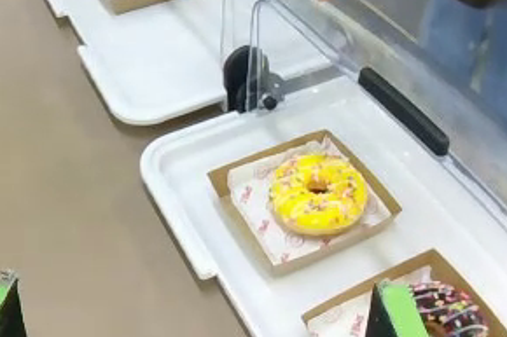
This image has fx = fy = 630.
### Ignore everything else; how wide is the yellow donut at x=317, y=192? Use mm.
Approximately 92mm.

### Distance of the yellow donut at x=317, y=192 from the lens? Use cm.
60.4cm or so.

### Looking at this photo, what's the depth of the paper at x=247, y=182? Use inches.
Looks like 24.8in.

